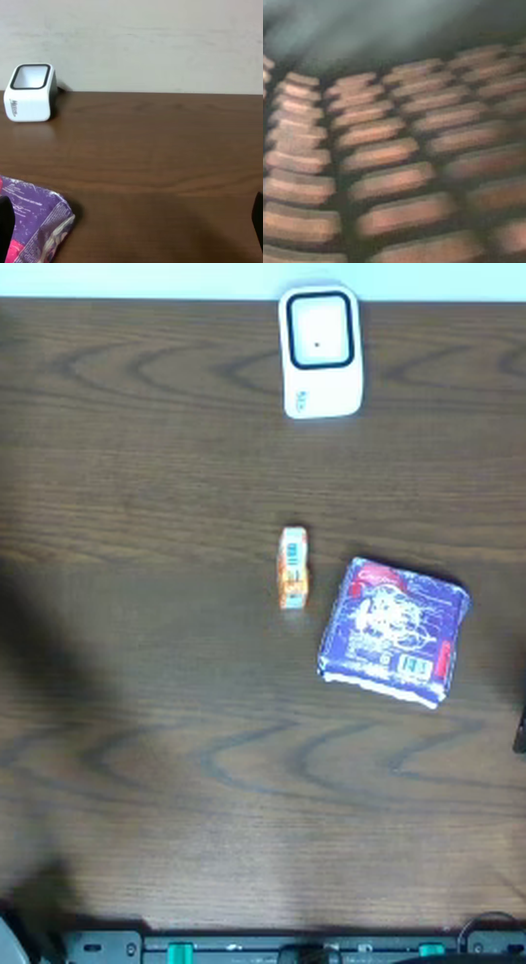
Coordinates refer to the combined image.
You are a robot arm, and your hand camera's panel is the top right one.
<question>What's the camera's distance to the point at [478, 16] in metres?</question>
<answer>0.344 metres</answer>
<question>Please report the distance between the lens and the point at [396, 10]. I need it in metres.</question>
<answer>0.334 metres</answer>
<question>Find the depth of the point at [438, 37]. I need it in metres.</question>
<answer>0.344 metres</answer>
